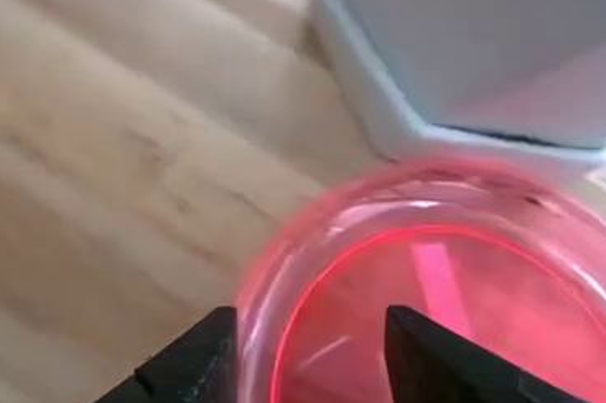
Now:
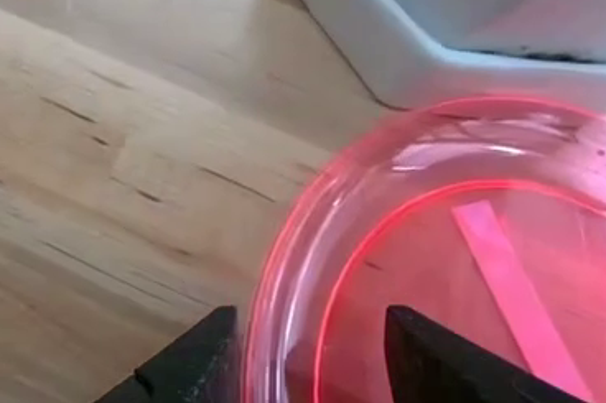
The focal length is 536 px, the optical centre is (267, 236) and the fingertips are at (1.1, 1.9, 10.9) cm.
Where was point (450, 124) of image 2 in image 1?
[423, 179]
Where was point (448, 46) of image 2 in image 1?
[429, 122]
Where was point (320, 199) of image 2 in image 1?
[307, 224]
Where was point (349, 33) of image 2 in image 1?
[359, 96]
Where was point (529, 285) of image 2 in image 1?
[462, 312]
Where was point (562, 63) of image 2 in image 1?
[521, 143]
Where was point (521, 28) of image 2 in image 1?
[494, 113]
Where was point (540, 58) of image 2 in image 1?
[504, 137]
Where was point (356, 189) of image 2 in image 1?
[338, 220]
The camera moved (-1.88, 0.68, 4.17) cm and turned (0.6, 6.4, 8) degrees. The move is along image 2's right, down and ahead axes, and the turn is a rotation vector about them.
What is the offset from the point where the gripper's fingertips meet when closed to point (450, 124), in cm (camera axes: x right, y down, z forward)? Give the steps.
Match in image 1: (423, 179)
Lens distortion: small
Corrected for the turn = (423, 179) rotated by (-0.6, -6.4, -8) degrees = (351, 170)
Parallax in x = 351 − 450 = -99 px
Pixels from centre = 351 − 267 = 84 px
Depth = (focal length × move right − pixels from centre × move ahead) / parallax = (536 × (-1.88) − 84 × 4.17) / (-99) = (-1007.68 − 350.28) / (-99) = -1357.96 / (-99) = 13.7 cm
Right of the camera = (x − centre x) × depth / focal length = (450 − 267) × 13.7 / 536 = 4.7 cm
Down from the camera = (y − centre y) × depth / focal length = (124 − 236) × 13.7 / 536 = -2.9 cm
Offset = (right, down, depth) − fingertips = (4.7, -2.9, 13.7) − (1.1, 1.9, 10.9) = (3.6, -4.8, 2.8) cm
If I closed now, would that point be between the fingertips? no
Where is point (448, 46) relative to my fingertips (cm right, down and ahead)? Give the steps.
Match in image 1: (429, 122)
Lens distortion: small
Corrected for the turn = (429, 122) rotated by (-0.6, -6.4, -8) degrees = (349, 114)
Parallax in x = 349 − 448 = -99 px
Pixels from centre = 349 − 267 = 82 px
Depth = (focal length × move right − pixels from centre × move ahead) / parallax = (536 × (-1.88) − 82 × 4.17) / (-99) = (-1007.68 − 341.94) / (-99) = -1349.62 / (-99) = 13.6 cm
Right of the camera = (x − centre x) × depth / focal length = (448 − 267) × 13.6 / 536 = 4.6 cm
Down from the camera = (y − centre y) × depth / focal length = (46 − 236) × 13.6 / 536 = -4.8 cm
Offset = (right, down, depth) − fingertips = (4.6, -4.8, 13.6) − (1.1, 1.9, 10.9) = (3.5, -6.7, 2.7) cm
If I closed now, would that point be between the fingertips? no
